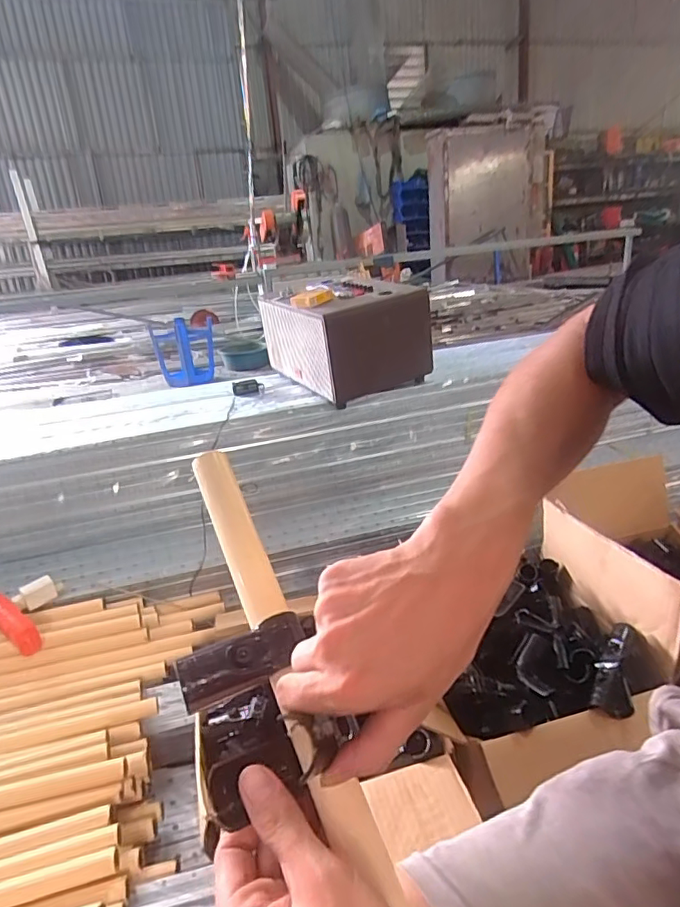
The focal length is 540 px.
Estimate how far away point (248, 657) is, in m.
0.322
